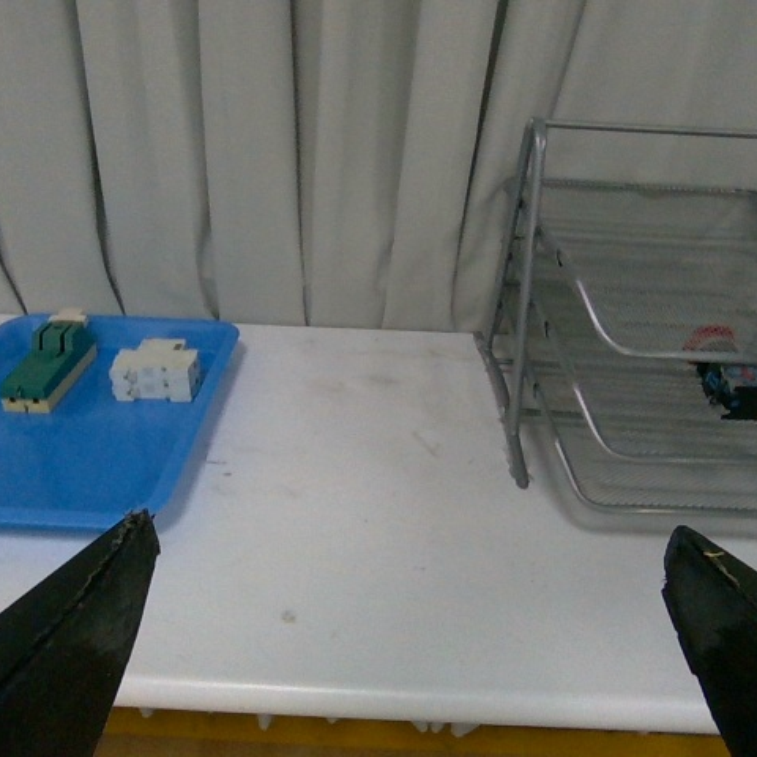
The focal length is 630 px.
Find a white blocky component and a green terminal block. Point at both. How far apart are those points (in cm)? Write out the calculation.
White blocky component: pixel (160, 369), depth: about 58.0 cm
Green terminal block: pixel (44, 377), depth: about 58.3 cm
Offset in the image plane: about 10.9 cm
Depth offset = 58.3 - 58.0 = 0.3 cm
Total distance = sqrt(offset in the image plane^2 + depth offset^2) = sqrt(10.9^2 + 0.3^2) = 10.9 cm
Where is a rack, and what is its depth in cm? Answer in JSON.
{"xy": [719, 256], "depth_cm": 69.3}
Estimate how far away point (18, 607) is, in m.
0.075
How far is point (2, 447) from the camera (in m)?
0.547
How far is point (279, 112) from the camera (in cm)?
61.5
